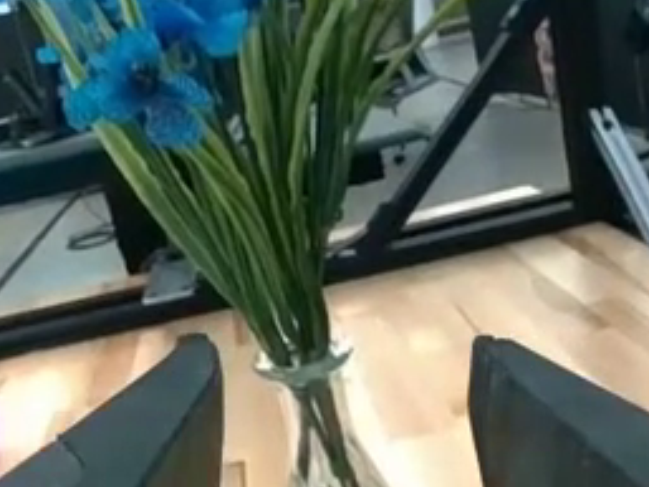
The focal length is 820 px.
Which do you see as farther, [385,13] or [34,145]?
[34,145]

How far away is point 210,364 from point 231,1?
0.146 meters

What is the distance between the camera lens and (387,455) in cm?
48.3

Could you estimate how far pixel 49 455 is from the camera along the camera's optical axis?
0.233ft

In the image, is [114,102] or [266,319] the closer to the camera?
[114,102]

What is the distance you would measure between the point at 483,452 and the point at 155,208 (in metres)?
0.175

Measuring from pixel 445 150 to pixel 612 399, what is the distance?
69.6cm

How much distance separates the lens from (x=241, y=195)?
0.250 m

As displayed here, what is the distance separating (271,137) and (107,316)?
0.562 m

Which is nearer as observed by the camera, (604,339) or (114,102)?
(114,102)

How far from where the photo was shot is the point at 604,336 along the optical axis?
57.0 cm

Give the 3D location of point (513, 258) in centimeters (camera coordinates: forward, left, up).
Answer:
(75.1, -16.9, -1.3)

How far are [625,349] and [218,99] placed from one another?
400mm

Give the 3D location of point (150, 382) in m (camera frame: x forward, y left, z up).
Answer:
(0.089, 0.019, -0.015)

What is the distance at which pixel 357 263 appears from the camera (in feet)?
2.581

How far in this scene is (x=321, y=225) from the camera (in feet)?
0.866

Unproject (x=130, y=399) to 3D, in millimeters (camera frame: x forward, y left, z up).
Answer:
(84, 20, -16)

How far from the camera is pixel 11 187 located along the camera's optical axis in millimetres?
1049

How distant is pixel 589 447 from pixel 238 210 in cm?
18.6

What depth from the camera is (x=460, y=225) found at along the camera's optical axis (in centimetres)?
83.5

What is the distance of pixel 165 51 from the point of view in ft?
0.740

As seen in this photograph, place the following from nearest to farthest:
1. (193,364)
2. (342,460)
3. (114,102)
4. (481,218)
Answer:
(193,364) < (114,102) < (342,460) < (481,218)

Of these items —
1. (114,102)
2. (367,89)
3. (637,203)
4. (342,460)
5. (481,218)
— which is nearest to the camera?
(114,102)
